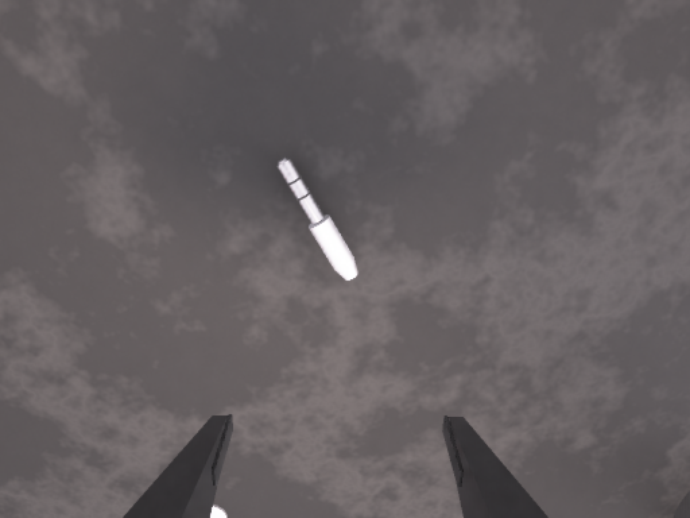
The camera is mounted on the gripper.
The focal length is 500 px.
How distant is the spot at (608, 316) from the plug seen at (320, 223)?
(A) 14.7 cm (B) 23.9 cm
A
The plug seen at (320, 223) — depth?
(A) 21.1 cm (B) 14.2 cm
A
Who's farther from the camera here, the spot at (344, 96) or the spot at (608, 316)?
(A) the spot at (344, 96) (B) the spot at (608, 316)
B
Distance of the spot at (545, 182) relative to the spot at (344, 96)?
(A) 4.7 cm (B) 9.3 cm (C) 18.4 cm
B
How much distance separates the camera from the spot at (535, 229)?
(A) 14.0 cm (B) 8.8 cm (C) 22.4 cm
C
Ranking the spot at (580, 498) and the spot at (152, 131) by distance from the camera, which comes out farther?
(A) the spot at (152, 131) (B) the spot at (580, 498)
B
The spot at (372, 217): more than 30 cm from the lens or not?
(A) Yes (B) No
B
